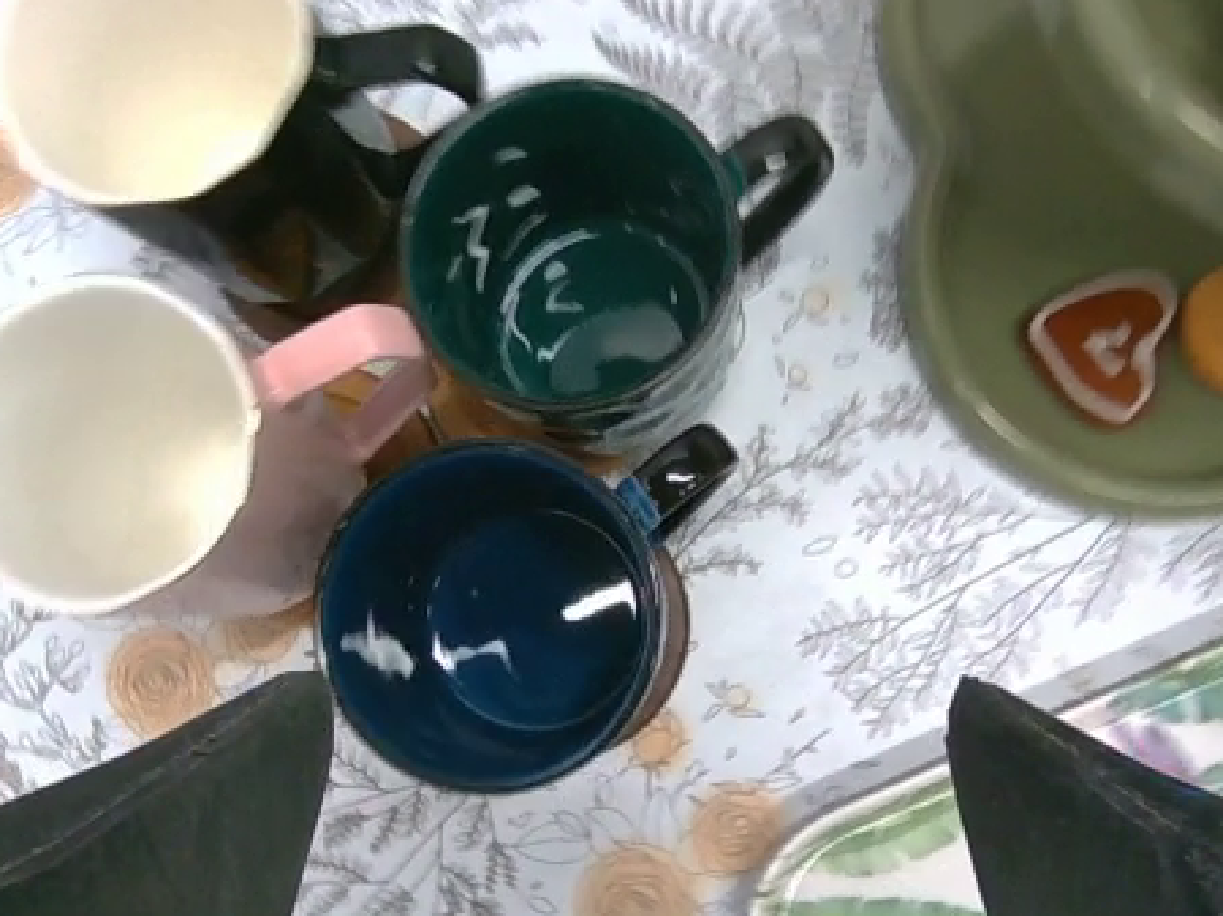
Question: A crop window is centered on the green mug @ (577, 226). To re-center it on the pink mug @ (123, 463), which way should it slide, right or left?
A. right
B. left
Answer: B

Question: Which way would a fan aimed from the pink mug @ (123, 463) at the green mug @ (577, 226) push the air, left or right as seen by the camera?
A. left
B. right
Answer: B

